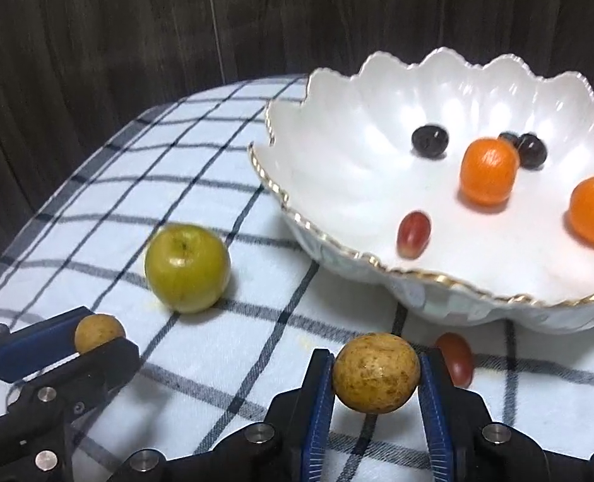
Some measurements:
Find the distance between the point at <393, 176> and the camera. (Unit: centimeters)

27.3 cm.

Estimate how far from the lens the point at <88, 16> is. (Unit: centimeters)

It's 44.1 cm away.

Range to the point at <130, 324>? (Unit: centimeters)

I'd say 21.3 cm.

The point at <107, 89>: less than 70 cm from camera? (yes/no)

Yes

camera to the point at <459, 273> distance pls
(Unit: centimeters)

Approximately 19.6 cm.

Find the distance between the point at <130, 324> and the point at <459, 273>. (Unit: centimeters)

Roughly 19.1 cm.

